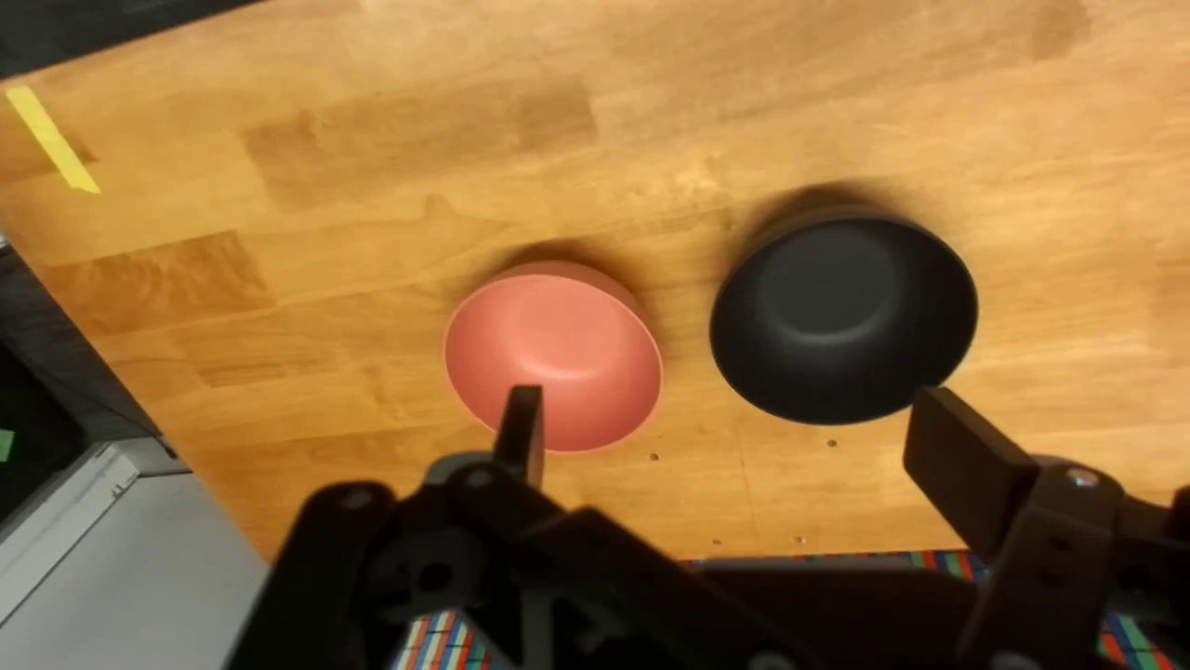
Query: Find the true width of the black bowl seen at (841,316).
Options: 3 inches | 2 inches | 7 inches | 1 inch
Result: 7 inches
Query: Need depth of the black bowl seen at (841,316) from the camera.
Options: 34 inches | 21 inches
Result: 21 inches
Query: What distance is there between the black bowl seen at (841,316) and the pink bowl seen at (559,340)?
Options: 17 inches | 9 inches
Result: 9 inches
